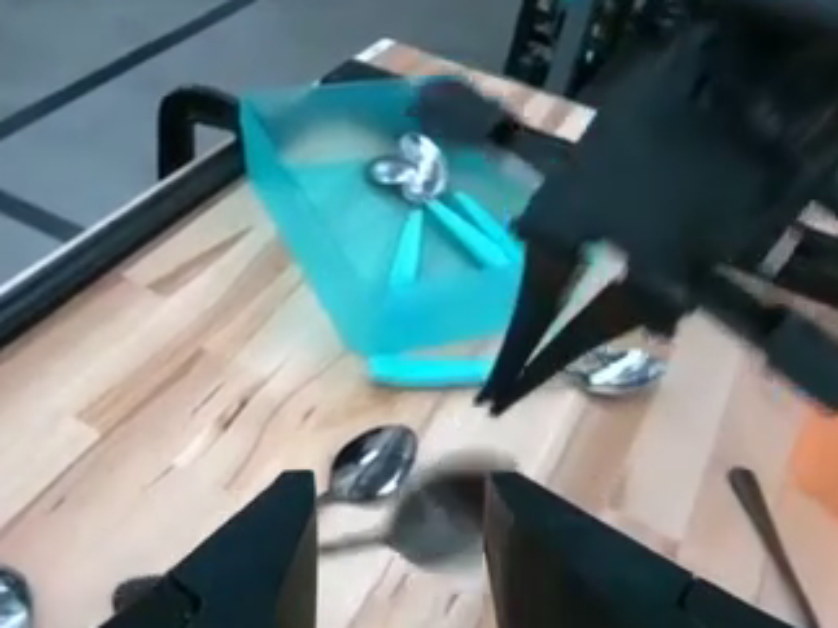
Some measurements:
How far does the teal handle near (395,369) sit from the gripper fingertips?
[A] 0.232 m
[B] 0.414 m
-> B
